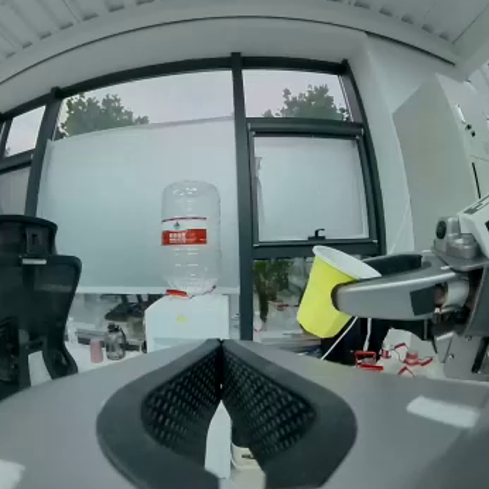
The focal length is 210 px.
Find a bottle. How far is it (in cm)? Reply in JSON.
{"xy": [191, 205], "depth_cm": 76.0}
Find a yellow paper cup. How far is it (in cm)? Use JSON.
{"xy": [335, 267], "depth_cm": 16.6}
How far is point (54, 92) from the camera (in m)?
1.378
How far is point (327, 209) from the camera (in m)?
1.277
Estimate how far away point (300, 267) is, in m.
1.327
